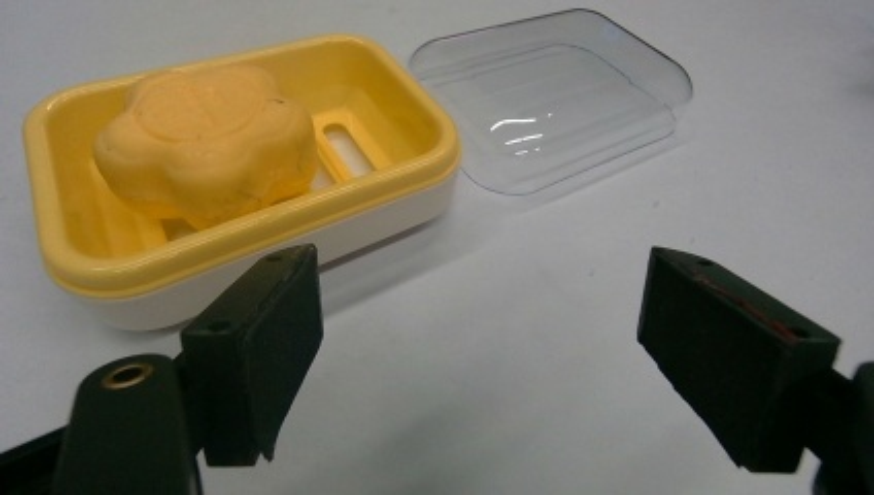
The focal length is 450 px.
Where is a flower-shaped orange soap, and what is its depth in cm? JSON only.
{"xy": [205, 141], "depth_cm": 13.0}
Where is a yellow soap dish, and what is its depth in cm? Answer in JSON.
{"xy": [433, 163], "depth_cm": 14.9}
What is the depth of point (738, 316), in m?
0.07
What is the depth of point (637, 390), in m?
0.14
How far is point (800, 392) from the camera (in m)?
0.06
